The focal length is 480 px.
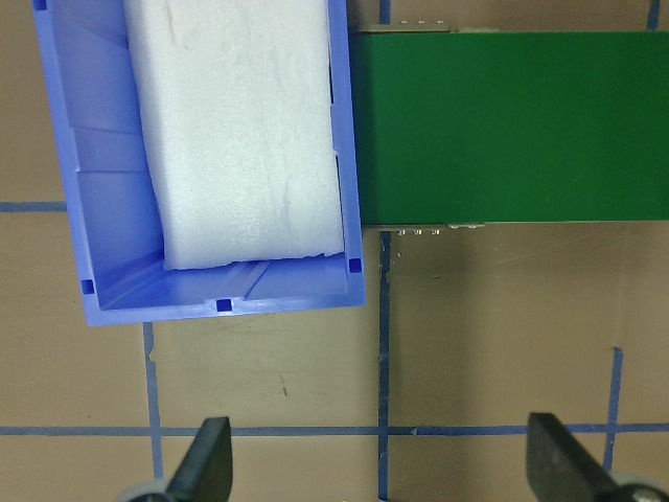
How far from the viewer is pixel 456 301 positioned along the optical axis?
0.481m

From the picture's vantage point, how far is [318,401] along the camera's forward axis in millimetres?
500

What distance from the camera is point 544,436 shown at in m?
0.131

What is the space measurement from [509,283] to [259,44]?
0.321 m

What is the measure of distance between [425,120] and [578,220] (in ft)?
0.487

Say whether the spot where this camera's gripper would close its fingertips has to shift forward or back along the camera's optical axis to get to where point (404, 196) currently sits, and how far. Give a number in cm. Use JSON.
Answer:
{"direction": "forward", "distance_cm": 23.1}

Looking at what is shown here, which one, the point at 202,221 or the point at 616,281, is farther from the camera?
the point at 616,281

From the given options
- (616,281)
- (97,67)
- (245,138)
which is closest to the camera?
(97,67)

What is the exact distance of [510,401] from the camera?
1.640 feet

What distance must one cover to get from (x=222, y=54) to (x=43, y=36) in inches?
5.44

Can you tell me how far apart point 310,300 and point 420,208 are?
0.405 ft

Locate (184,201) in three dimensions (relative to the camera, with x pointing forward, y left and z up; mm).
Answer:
(429, 135, 46)

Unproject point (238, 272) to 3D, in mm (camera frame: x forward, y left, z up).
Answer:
(420, 85, -17)

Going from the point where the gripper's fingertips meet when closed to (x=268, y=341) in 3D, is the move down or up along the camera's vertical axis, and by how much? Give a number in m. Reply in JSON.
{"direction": "down", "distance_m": 0.032}

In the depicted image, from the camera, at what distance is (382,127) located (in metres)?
0.383

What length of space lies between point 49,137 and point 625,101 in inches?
19.81

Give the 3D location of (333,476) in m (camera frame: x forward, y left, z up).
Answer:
(0.515, 0.004, -0.237)

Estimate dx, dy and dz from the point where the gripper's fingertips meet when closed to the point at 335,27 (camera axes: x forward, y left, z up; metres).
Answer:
(0.148, 0.014, 0.201)

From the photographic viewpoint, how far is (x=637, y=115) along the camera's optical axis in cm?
38.3

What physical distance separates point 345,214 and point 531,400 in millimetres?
314

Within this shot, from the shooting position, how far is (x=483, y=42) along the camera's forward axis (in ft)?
1.223

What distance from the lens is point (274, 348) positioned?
0.490 m

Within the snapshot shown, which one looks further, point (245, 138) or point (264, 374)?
point (264, 374)

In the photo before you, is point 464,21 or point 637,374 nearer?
point 464,21

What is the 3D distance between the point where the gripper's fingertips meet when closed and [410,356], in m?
0.340

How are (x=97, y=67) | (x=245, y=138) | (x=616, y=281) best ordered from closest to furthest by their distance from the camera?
(x=97, y=67), (x=245, y=138), (x=616, y=281)

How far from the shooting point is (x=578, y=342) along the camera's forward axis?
48.9 cm
